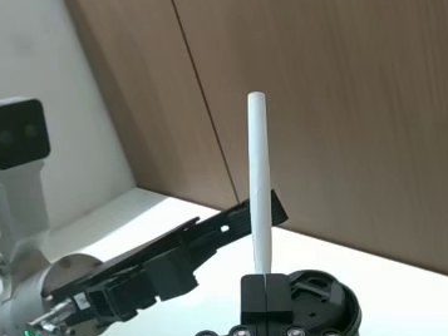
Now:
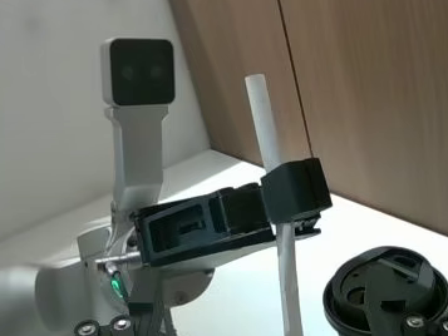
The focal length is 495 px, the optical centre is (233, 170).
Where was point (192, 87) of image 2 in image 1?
[113, 127]
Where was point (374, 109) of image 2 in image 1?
[284, 141]
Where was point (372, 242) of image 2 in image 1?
[295, 264]
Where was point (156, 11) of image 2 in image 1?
[70, 58]
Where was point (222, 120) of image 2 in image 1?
[145, 159]
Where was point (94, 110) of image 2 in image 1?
hidden
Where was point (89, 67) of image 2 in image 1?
hidden
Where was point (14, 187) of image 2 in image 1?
out of view
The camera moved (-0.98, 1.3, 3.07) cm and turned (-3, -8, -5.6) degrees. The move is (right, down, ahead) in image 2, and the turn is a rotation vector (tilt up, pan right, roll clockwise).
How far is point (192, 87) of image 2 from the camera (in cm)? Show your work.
Same point in image 1: (113, 127)
Lens distortion: small
Corrected for the turn = (113, 127) rotated by (3, 8, 5.6) degrees = (190, 94)
Shift in y = 94 - 87 = 7 px, too small to triangulate
Depth by eye: about 100.8 cm
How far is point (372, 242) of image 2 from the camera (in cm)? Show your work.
Same point in image 1: (295, 264)
Lens distortion: small
Corrected for the turn = (295, 264) rotated by (3, 8, 5.6) degrees = (357, 249)
Shift in x = 357 - 372 = -15 px
Pixels from centre = 357 - 233 = 124 px
Depth = (focal length * move right - pixels from centre * move ahead) / shift = (495 * (-0.98) - 124 * 3.07) / (-15) = (-485.1 - 380.68) / (-15) = -865.78 / (-15) = 57.7 cm
